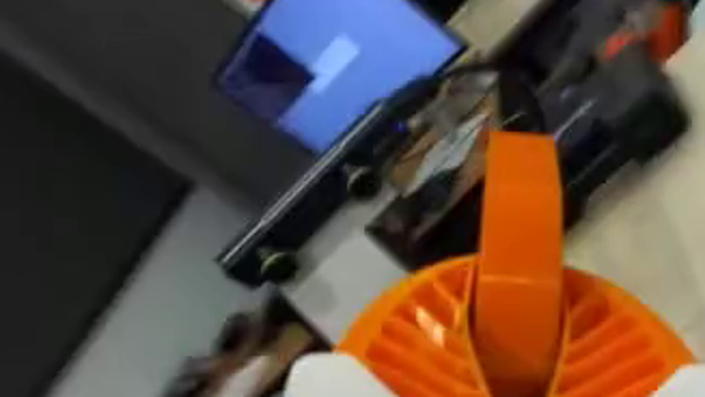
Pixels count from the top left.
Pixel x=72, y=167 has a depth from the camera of 3.3m.
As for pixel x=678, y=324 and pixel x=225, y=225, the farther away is pixel x=225, y=225.
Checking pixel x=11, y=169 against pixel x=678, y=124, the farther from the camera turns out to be pixel x=11, y=169.
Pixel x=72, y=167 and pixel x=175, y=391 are 1.2m apart.
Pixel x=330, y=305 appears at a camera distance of 0.4m.
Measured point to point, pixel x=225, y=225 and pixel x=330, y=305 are 3.2m apart.
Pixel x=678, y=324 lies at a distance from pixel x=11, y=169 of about 2.9m.
